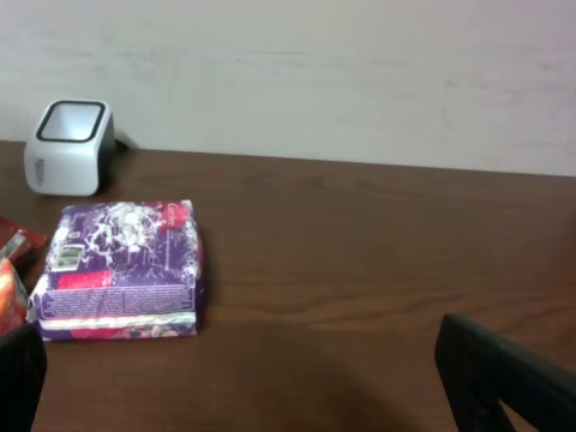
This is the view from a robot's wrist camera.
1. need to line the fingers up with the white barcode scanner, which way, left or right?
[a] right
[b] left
b
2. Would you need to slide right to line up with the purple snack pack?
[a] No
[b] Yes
a
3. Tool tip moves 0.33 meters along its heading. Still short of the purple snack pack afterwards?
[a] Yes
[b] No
b
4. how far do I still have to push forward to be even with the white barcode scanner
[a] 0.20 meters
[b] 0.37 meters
b
